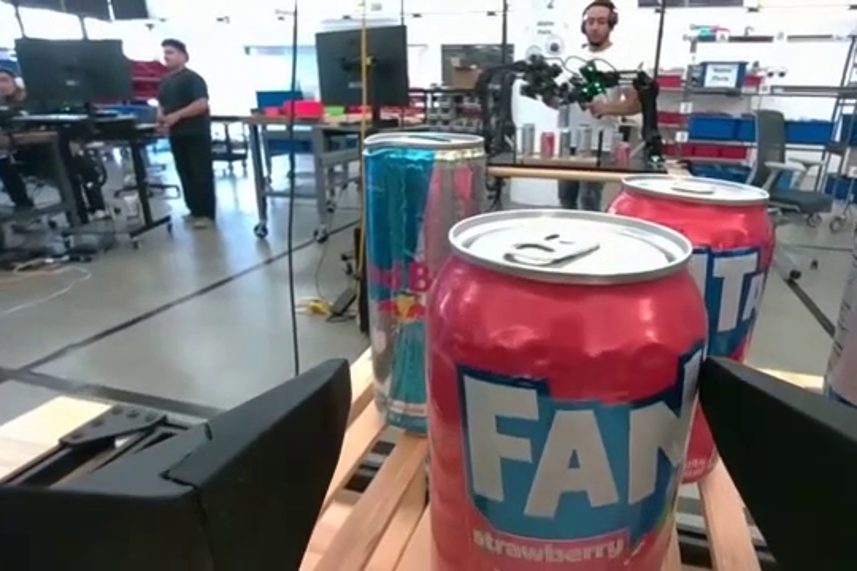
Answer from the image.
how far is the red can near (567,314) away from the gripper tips 1.9 cm
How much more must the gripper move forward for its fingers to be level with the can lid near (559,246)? 1.1 cm
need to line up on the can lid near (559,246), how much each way 0.6 cm right, then 2.5 cm up
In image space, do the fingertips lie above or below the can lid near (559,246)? below
